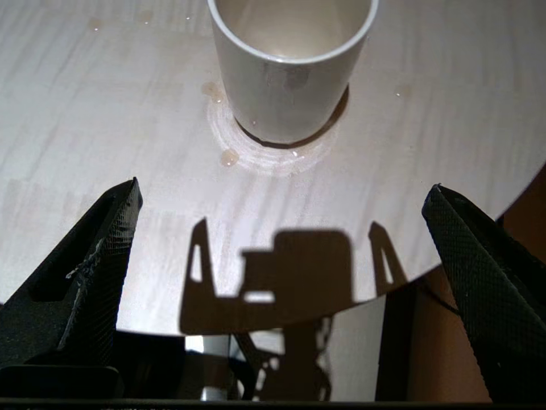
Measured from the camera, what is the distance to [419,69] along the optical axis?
26.4cm

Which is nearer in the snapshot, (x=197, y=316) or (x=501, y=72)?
(x=197, y=316)

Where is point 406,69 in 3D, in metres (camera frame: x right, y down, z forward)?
(0.095, -0.097, 0.264)

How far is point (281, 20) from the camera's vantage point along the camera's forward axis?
198 mm

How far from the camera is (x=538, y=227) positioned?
1.866 ft

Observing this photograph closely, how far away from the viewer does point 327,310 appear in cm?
22.3

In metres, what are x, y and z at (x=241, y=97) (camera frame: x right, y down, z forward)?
(-0.017, -0.057, 0.192)

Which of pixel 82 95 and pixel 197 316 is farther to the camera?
pixel 82 95

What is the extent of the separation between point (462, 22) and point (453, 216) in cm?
23.8

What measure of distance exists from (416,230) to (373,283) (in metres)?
0.043

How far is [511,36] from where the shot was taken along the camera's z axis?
0.271m

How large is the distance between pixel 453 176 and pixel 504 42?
11.5 cm

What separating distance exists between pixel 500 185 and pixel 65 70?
312 mm

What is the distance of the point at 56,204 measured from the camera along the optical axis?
23.7cm

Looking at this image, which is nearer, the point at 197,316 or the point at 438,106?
the point at 197,316

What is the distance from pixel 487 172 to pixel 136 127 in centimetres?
23.8

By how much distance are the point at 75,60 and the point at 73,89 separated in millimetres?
24

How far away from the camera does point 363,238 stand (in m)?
0.233

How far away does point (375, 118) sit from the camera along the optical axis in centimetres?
25.4

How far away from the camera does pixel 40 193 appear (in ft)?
0.783

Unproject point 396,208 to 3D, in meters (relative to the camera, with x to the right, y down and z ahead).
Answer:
(0.079, 0.002, 0.237)
